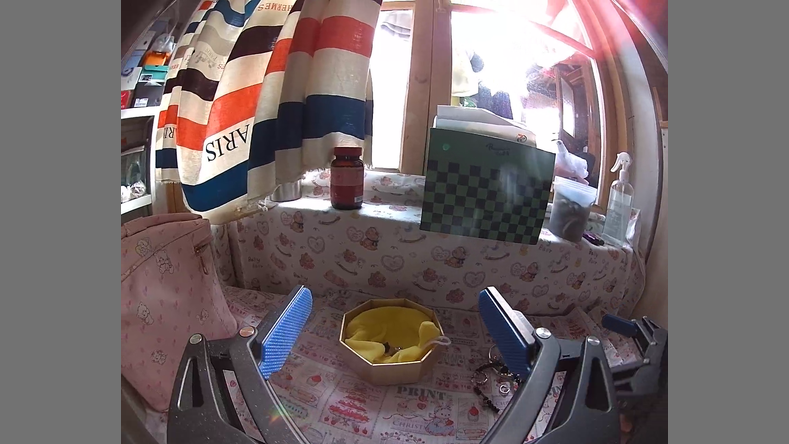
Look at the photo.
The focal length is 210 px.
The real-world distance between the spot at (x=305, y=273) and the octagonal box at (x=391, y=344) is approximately 21 cm.
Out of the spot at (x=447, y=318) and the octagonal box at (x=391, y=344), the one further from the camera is the spot at (x=447, y=318).
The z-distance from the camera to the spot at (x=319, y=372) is 19 cm.
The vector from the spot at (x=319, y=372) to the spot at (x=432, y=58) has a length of 60 cm.
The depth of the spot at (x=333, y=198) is 33 cm.
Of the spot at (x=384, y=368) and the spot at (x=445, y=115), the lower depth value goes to the spot at (x=384, y=368).
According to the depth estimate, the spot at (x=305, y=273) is 36 cm from the camera.
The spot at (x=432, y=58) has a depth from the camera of 35 cm.
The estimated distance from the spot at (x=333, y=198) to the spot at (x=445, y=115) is 21 cm.
